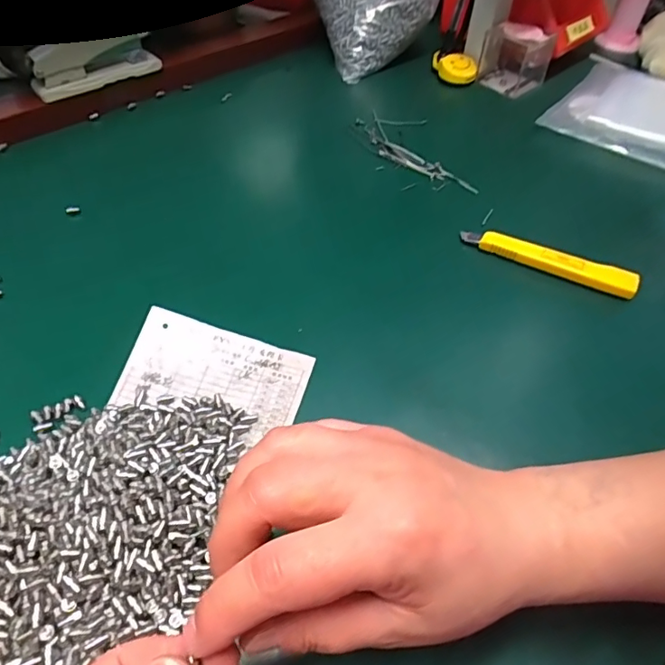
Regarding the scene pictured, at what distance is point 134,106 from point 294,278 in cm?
25.5

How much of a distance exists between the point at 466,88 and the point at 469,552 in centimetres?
57.0

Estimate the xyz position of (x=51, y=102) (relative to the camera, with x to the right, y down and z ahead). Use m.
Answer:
(-0.272, -0.222, 0.502)

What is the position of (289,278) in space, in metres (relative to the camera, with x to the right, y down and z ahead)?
(-0.042, -0.052, 0.504)

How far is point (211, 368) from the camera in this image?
0.325m

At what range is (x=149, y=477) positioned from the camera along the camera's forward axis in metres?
0.267

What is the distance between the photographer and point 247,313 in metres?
0.504

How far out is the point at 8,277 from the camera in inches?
16.01

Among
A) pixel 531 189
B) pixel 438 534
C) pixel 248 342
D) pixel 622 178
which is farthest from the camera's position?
pixel 531 189

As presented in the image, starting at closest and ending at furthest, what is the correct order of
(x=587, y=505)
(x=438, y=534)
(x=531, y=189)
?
(x=438, y=534) → (x=587, y=505) → (x=531, y=189)

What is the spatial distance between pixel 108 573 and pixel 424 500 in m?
0.154

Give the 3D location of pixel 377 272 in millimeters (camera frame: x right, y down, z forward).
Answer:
(41, -55, 476)

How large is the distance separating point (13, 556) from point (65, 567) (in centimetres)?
2.6

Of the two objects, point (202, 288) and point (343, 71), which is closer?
point (202, 288)

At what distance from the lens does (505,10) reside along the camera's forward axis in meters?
0.579

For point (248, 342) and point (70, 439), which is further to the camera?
point (248, 342)

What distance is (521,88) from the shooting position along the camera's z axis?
58.9 cm

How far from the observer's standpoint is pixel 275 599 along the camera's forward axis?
0.155 m

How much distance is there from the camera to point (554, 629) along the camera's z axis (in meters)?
0.235

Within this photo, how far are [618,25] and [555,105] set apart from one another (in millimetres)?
236

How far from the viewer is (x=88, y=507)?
0.824 feet

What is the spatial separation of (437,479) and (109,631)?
160 mm

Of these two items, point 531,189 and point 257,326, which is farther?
point 531,189
